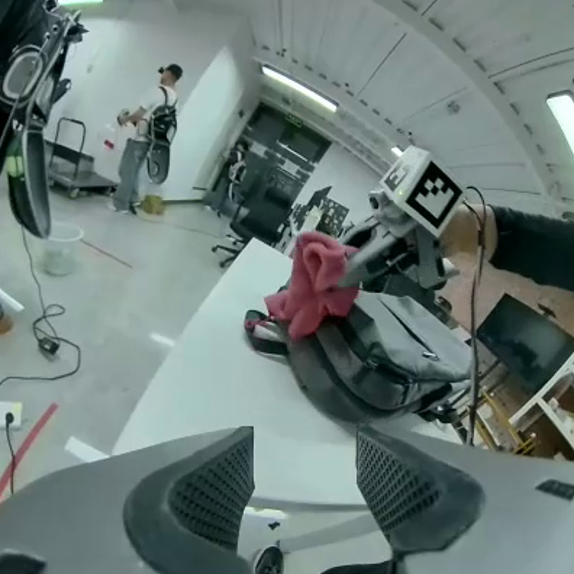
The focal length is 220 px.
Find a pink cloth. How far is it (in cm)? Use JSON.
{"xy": [312, 284], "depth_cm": 27.5}
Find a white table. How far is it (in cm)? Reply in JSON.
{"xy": [193, 387], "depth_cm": 19.4}
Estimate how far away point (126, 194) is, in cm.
197.0
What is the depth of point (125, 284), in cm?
126.2
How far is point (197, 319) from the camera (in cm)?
27.4
